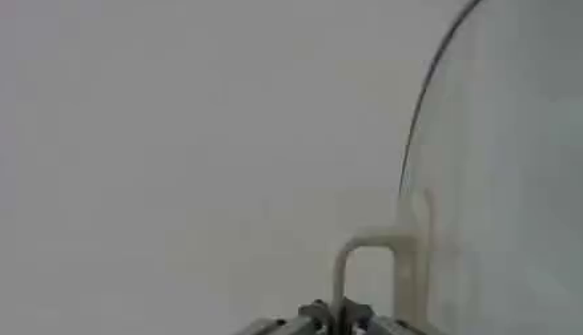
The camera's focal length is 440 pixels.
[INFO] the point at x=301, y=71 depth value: 0.550 m
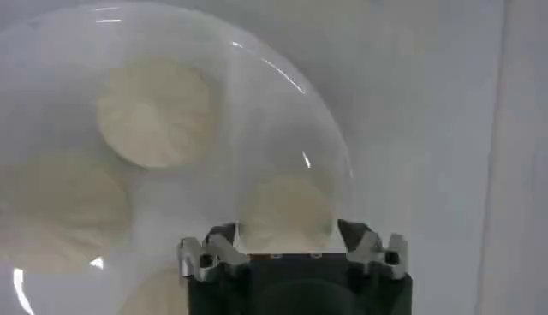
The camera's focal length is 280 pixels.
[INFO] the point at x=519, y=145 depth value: 0.327 m
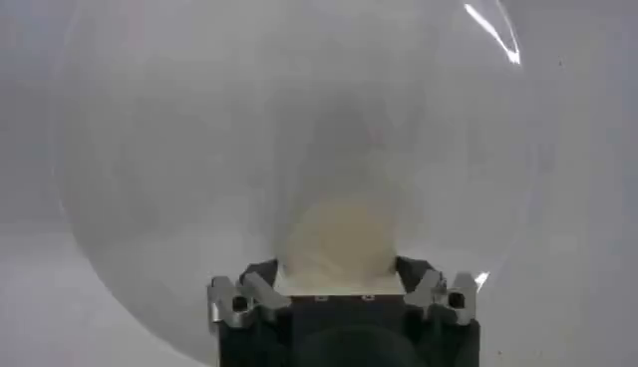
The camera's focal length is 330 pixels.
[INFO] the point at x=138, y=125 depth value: 0.195 m
